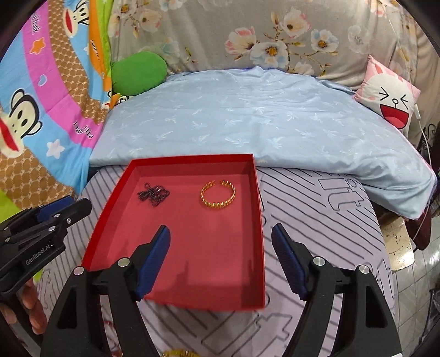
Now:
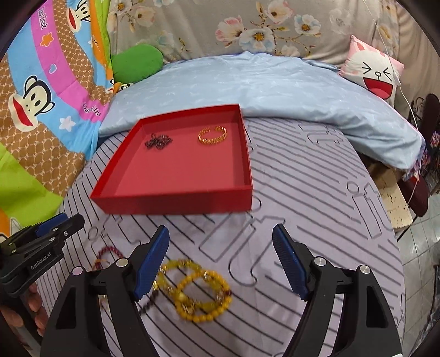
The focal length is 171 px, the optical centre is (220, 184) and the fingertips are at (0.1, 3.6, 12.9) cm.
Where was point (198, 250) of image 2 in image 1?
[201, 343]
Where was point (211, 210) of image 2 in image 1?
[216, 307]
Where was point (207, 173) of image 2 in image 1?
[211, 253]
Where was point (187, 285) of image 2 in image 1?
out of view
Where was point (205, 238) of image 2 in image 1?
[208, 333]
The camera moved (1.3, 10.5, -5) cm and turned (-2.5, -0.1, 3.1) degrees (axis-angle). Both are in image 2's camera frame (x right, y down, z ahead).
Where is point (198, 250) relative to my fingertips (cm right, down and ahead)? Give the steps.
Same point in image 1: (201, 343)
Lens distortion: too large to triangulate
Estimated depth ≈ 19.4 cm
Right of the camera ≈ -2.6 cm
Down from the camera ≈ 7.8 cm
Offset = (right, down, depth) - fingertips = (-2.6, 7.8, 19.4) - (0.1, 3.6, 12.9) = (-2.7, 4.2, 6.5) cm
Would closing now pinch that exact spot? no
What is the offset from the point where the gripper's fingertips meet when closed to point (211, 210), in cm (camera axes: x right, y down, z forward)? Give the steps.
Same point in image 1: (216, 307)
Lens distortion: too large to triangulate
Estimated depth ≈ 21.5 cm
Right of the camera = (x - centre x) * depth / focal length = (211 - 220) * 21.5 / 171 = -1.1 cm
Down from the camera = (y - centre y) * depth / focal length = (210 - 184) * 21.5 / 171 = 3.3 cm
Offset = (right, down, depth) - fingertips = (-1.1, 3.3, 21.5) - (0.1, 3.6, 12.9) = (-1.2, -0.3, 8.6) cm
Would closing now pinch that exact spot? no
